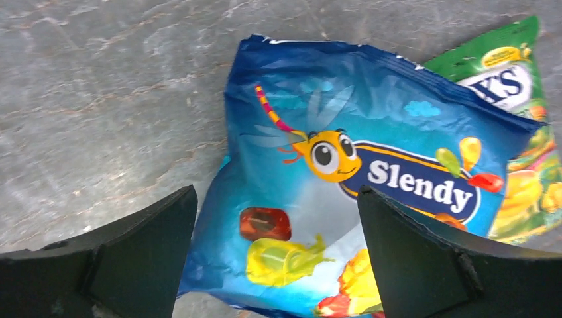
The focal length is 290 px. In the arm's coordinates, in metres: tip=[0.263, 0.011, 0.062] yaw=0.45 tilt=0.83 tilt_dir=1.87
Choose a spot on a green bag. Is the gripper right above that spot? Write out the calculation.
Green bag: at (490, 65)
Where the gripper would land: (274, 189)
Gap right in the image: about 0.170 m
Gap up in the image: about 0.082 m
Image right, in the arm's axes = (cos(yaw), sin(yaw)) = (cos(0.45), sin(0.45)) = (0.900, 0.435)
Image up, in the arm's axes = (-sin(yaw), cos(yaw)) = (-0.435, 0.900)
Move = gap right * image right + gap up * image up = 0.170 * (0.900, 0.435) + 0.082 * (-0.435, 0.900) = (0.117, 0.148) m
Target = tip + move = (0.263, 0.011) + (0.117, 0.148) = (0.380, 0.159) m
Distance to move = sqrt(0.117^2 + 0.148^2) = 0.189 m
Lined up (within 0.02 m)? 0.189 >= 0.02, so no
